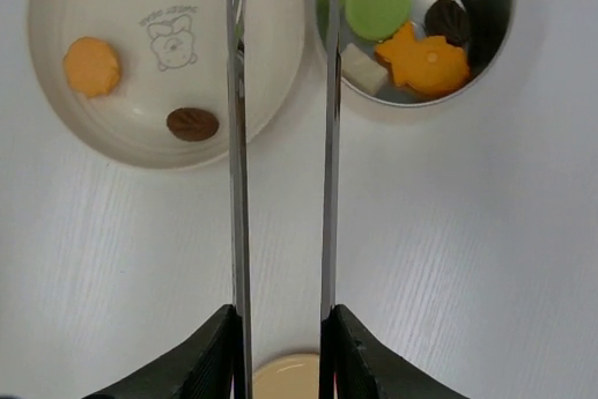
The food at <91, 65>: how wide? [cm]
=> 4.3 cm
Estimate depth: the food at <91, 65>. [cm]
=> 32.0 cm
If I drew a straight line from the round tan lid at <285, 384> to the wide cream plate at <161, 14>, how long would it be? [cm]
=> 28.9 cm
